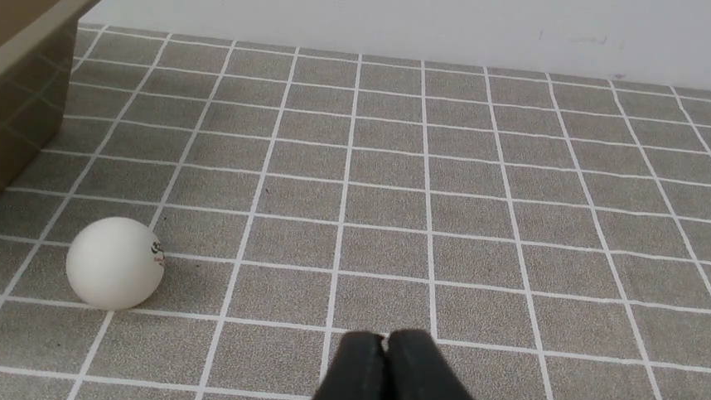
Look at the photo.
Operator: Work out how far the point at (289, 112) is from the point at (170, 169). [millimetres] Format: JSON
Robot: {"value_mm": 93}
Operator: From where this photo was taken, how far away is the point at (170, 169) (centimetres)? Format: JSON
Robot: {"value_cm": 42.7}
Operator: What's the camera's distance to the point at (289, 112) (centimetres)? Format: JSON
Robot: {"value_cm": 48.3}
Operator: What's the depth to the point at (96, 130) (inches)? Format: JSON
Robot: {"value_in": 18.0}
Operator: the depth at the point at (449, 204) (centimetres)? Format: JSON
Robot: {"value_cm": 40.9}
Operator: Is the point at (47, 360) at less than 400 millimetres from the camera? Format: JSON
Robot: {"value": true}
